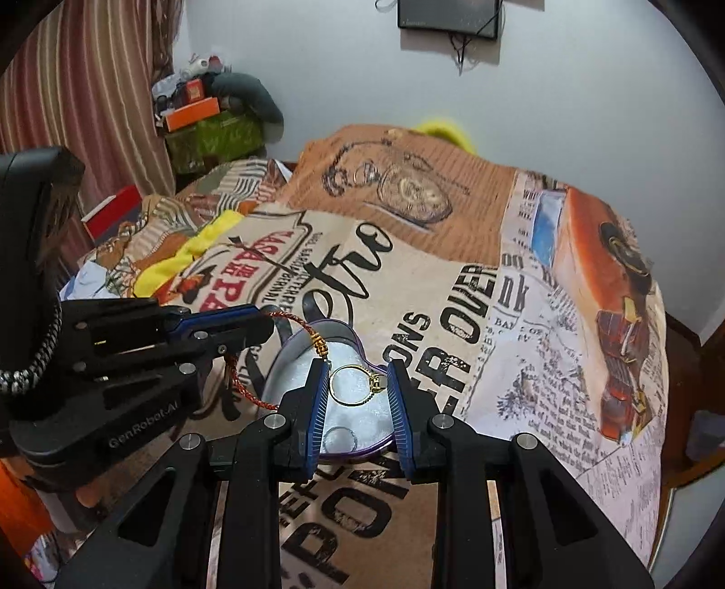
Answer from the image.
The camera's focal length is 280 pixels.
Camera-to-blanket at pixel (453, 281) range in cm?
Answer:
Its depth is about 28.0 centimetres.
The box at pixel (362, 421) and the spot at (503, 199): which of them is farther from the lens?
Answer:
The more distant is the spot at (503, 199).
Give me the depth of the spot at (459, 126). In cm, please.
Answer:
Estimated at 98.3 centimetres.
